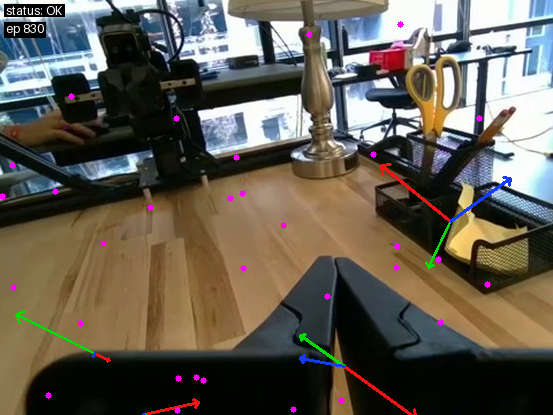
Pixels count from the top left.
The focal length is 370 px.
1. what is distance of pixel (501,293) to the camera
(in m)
0.32 m.
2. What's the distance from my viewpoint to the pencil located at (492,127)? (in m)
0.37 m.
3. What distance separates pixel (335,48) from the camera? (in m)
3.48 m.
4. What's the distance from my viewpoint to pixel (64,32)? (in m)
3.21 m.
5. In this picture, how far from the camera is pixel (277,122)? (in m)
3.50 m.
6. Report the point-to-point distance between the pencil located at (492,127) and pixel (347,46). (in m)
3.58 m.
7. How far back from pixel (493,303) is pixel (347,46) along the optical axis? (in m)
3.29 m.
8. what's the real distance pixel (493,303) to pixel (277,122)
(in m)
3.31 m.
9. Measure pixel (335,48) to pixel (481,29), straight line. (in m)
2.05 m.
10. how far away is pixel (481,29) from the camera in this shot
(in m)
4.17 m.
